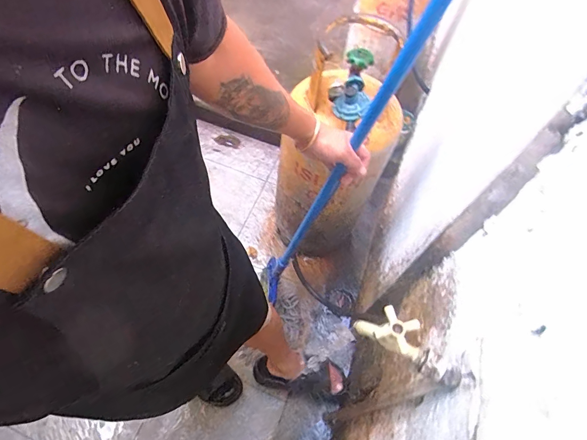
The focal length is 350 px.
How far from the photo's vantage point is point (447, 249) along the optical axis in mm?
691

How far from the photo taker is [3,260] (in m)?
0.157

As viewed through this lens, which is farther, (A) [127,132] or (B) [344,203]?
(B) [344,203]

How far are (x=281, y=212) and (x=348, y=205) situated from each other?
0.294 metres

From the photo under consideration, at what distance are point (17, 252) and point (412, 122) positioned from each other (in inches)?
57.81

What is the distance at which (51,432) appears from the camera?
3.327 ft

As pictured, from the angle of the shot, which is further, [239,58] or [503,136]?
[503,136]

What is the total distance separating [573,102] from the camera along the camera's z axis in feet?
1.435

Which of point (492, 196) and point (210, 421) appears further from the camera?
point (210, 421)

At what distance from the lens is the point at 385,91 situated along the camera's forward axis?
0.527 metres

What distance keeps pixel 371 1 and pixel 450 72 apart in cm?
38.3

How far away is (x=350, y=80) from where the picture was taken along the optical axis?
83.4 centimetres

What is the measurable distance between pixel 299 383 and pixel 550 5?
1.091 m

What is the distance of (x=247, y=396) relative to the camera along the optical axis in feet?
3.687

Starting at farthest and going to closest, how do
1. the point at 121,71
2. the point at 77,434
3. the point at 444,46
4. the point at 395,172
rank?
the point at 395,172 → the point at 444,46 → the point at 77,434 → the point at 121,71

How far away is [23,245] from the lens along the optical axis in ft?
0.537

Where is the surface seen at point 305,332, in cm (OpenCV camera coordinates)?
(4.0, 39.2, 124.6)

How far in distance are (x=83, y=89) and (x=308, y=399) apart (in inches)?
44.73

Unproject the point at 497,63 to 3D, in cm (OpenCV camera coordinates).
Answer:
(49.6, -38.5, 91.7)

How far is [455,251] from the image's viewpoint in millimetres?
665

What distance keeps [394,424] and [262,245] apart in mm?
871

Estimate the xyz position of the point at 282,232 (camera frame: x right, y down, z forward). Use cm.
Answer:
(-4.3, 4.6, 131.6)

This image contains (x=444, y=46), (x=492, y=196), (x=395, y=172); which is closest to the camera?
(x=492, y=196)
